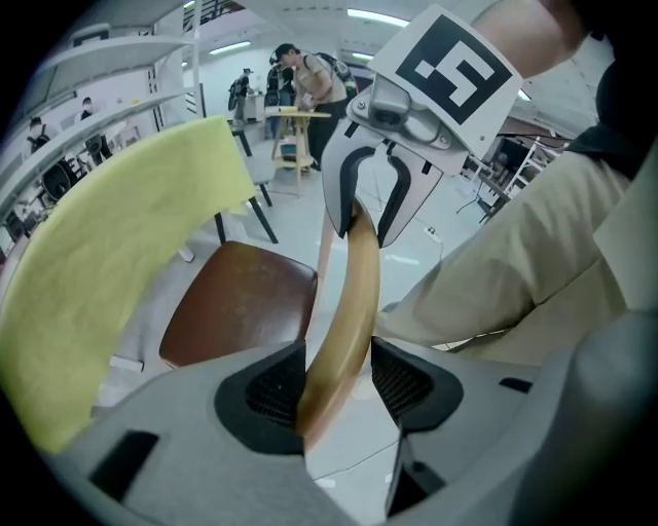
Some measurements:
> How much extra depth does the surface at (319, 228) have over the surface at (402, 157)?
41.5 in
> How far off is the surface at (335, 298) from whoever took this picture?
34.8 in
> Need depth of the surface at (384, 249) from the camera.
45.4 in
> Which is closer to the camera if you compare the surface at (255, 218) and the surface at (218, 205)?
the surface at (218, 205)
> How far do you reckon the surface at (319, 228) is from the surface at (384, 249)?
20.3 in
